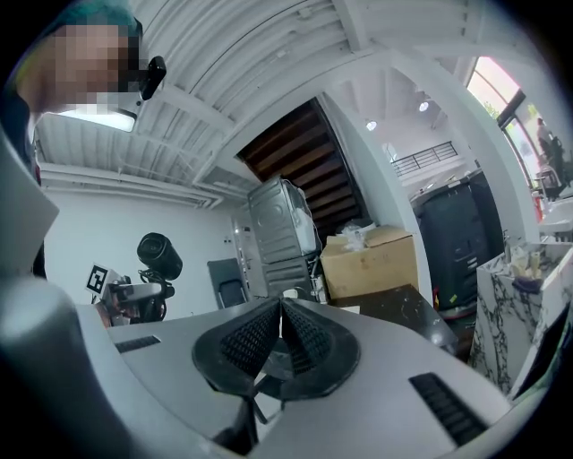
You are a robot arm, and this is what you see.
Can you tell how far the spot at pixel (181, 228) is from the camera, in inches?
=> 79.1 in
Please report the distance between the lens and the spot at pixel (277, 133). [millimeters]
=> 1548 mm
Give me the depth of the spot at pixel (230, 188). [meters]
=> 2.252 m
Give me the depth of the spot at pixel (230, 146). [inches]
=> 58.5 in
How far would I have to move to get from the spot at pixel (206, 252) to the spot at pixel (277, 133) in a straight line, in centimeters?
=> 225.1 cm
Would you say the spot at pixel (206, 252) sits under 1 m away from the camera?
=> No
